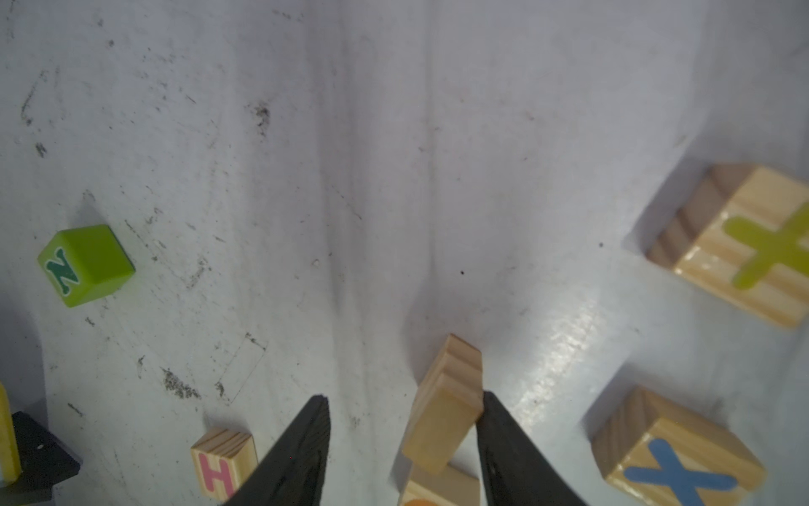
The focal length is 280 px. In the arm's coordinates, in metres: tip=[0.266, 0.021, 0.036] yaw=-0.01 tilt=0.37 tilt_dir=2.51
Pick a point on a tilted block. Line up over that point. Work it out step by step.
Tilted block: pixel (446, 407)
Spot straight below the gripper: (420, 362)
Error right in the image ≈ 0.016 m
Error up in the image ≈ 0.007 m, ignoring height (the point only appears below the landing spot because of the viewpoint)
Image right, in the arm's axes = (cos(yaw), sin(yaw)) = (cos(-0.01), sin(-0.01)) = (1.000, -0.010)
Image up, in the arm's axes = (-sin(yaw), cos(yaw)) = (0.010, 1.000)
Move = error right × image right + error up × image up = 0.016 × (1.000, -0.010) + 0.007 × (0.010, 1.000) = (0.016, 0.007) m
Goal = tip + move = (0.266, 0.021) + (0.016, 0.007) = (0.282, 0.028) m
Distance to move = √(0.016² + 0.007²) = 0.017 m
Lined up before the move (within 0.02 m)? 0.017 < 0.02, so yes
